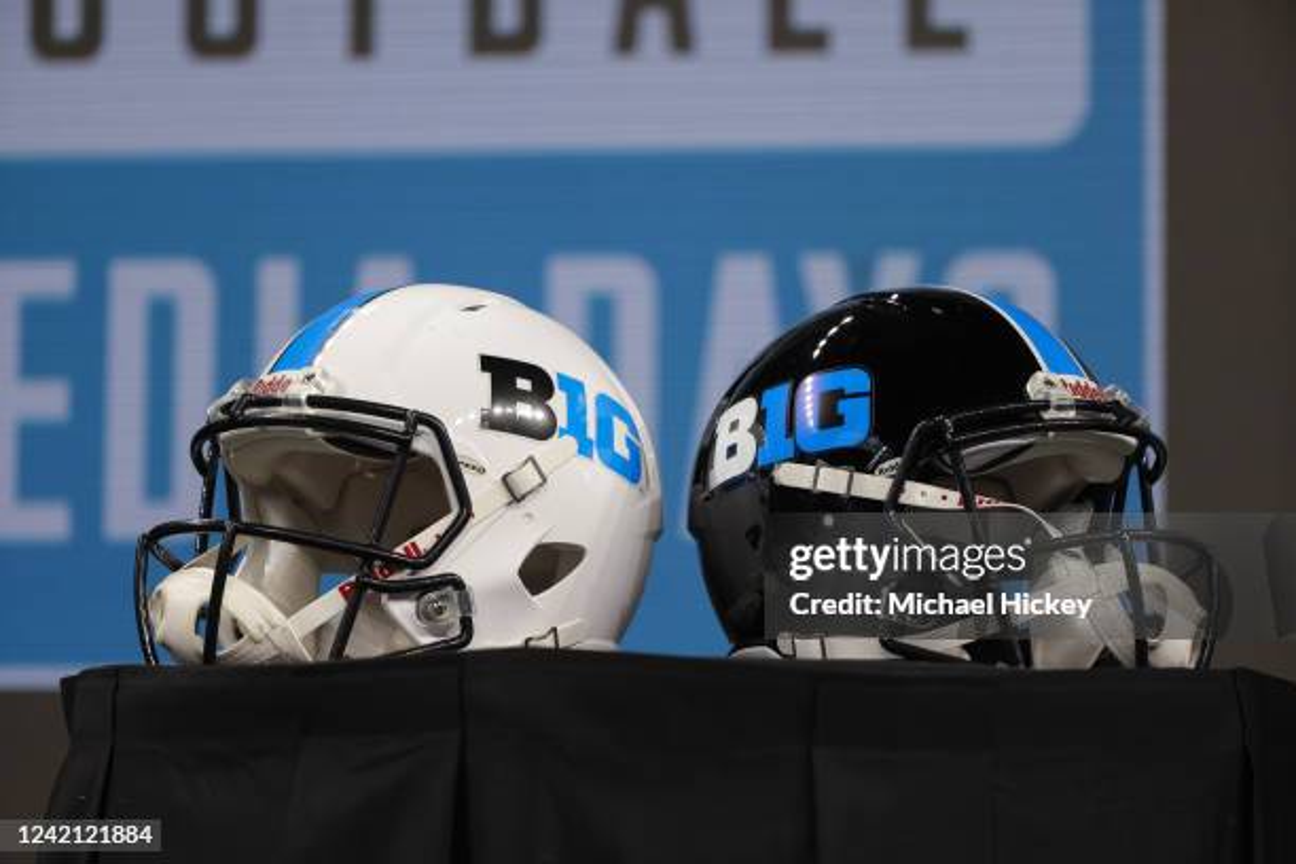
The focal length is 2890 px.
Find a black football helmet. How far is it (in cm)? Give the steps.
Pixel: (947, 454)
Opposite edges: (714, 411), (1214, 564)
Apparent size = √((1214 − 714)² + (564 − 411)²) = 523 px
Physical size ≈ 32.5 cm
Depth = focal length × physical size ÷ apparent size = 2890 × 32.5 ÷ 523 = 179.6 cm
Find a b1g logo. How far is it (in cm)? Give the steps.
Pixel: (793, 422)
Opposite edges: (712, 454), (871, 390)
Apparent size = √((871 − 712)² + (454 − 390)²) = 171 px
Physical size ≈ 10.8 cm
Depth = focal length × physical size ÷ apparent size = 2890 × 10.8 ÷ 171 = 182.5 cm
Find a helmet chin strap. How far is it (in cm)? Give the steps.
Pixel: (297, 627)
Opposite edges: (157, 640), (572, 458)
Apparent size = √((572 − 157)² + (640 − 458)²) = 453 px
Physical size ≈ 27.2 cm
Depth = focal length × physical size ÷ apparent size = 2890 × 27.2 ÷ 453 = 173.5 cm
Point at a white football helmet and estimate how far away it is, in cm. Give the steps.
Pixel: (411, 492)
Opposite edges: (136, 564), (644, 433)
Apparent size = √((644 − 136)² + (564 − 433)²) = 525 px
Physical size ≈ 32.5 cm
Depth = focal length × physical size ÷ apparent size = 2890 × 32.5 ÷ 525 = 178.9 cm
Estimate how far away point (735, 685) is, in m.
1.535
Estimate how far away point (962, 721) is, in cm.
154.3
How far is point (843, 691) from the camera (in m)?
1.546
